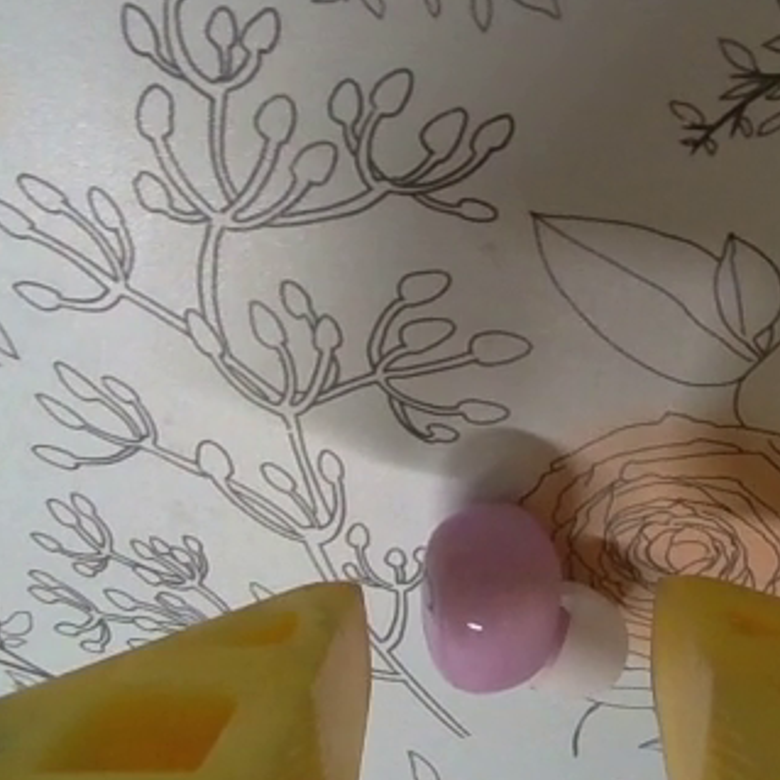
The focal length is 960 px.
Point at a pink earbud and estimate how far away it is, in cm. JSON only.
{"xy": [487, 597], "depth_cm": 9.7}
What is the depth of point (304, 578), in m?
0.117
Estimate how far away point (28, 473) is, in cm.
11.4
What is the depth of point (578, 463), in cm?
10.1
